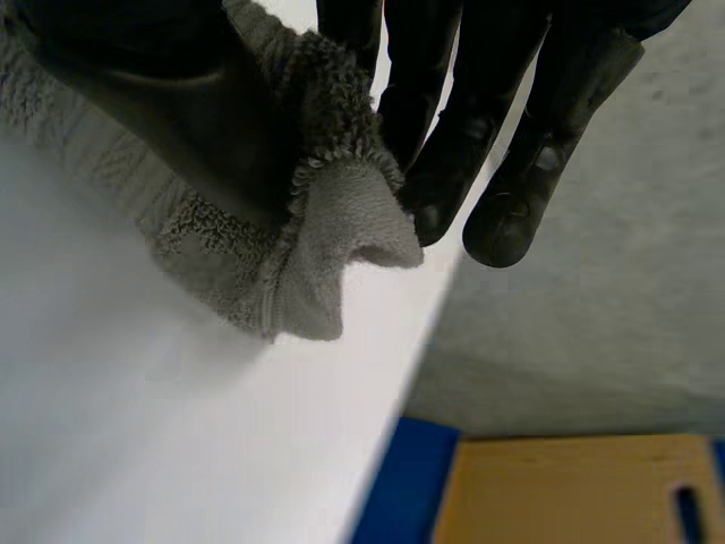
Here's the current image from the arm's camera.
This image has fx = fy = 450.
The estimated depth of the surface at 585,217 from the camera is 25.1 inches.
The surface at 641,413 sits 31.4 inches from the camera.
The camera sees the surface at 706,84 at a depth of 20.0 inches.
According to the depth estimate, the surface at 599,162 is 23.3 inches from the camera.
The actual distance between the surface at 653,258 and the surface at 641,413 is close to 13.1 inches.
